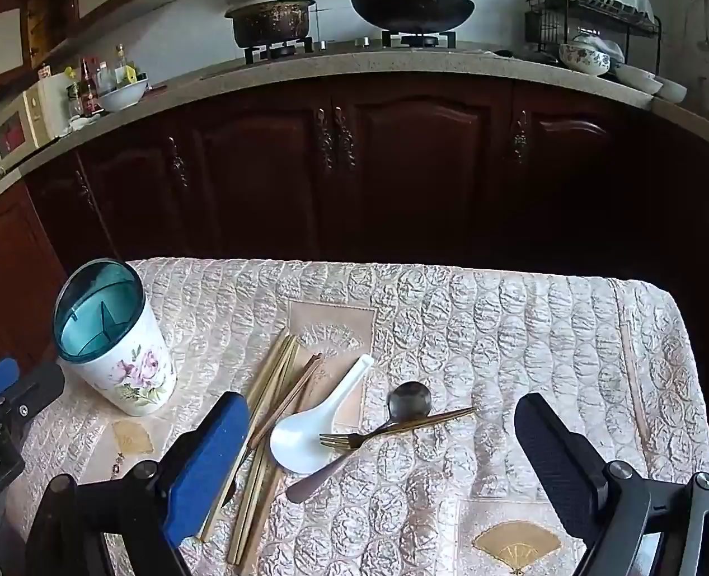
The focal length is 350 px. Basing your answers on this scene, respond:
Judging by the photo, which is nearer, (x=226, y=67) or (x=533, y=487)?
(x=533, y=487)

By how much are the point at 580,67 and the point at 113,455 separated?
1.22m

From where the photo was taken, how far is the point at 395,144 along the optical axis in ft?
2.40

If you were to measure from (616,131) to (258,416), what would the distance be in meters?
0.95

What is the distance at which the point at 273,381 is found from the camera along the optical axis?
341 mm

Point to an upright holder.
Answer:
(111, 336)

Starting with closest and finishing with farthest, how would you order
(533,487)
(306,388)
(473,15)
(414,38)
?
(533,487) < (306,388) < (414,38) < (473,15)

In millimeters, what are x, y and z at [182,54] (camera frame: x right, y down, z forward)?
(-709, -946, 1033)

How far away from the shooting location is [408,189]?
2.624ft

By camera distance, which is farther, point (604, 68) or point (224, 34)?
point (224, 34)

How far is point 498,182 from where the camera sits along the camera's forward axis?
2.487ft

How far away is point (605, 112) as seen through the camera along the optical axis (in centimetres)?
58.5

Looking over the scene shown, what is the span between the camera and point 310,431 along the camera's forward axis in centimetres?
29.1

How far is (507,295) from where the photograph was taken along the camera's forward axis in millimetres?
347

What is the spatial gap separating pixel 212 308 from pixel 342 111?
52.1 centimetres

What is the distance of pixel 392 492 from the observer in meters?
0.25

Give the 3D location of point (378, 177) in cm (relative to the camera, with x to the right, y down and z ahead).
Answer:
(5.4, -26.1, 78.7)

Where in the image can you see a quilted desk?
[485,309]

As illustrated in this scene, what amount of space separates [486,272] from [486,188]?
0.50m
